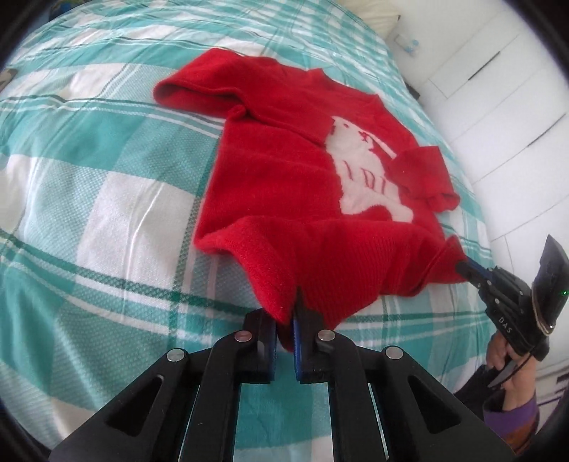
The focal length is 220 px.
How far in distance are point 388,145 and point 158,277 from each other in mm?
370

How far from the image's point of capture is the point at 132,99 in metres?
0.159

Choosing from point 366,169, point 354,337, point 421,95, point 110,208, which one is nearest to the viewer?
point 110,208

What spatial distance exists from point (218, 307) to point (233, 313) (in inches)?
0.43

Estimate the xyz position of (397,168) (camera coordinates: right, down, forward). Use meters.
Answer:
(0.177, -0.104, 0.293)

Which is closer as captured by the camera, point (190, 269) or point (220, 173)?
point (190, 269)

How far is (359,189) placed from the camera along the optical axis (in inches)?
8.99

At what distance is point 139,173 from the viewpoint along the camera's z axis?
0.451 feet

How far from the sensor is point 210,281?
134 millimetres

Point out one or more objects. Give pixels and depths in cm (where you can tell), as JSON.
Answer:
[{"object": "checked bedspread", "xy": [89, 199]}, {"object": "red sweater", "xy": [285, 171], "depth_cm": 18.8}]

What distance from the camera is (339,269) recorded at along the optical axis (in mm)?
139

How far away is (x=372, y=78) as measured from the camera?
1.680ft

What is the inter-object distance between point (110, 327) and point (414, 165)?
0.439 metres

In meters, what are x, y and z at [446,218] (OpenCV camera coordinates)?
(0.332, -0.034, 0.350)

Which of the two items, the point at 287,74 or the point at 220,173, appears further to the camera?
the point at 287,74

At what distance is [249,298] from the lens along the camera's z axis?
0.141 meters

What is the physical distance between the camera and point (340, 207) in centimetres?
20.2

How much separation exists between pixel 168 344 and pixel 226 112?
0.213 meters
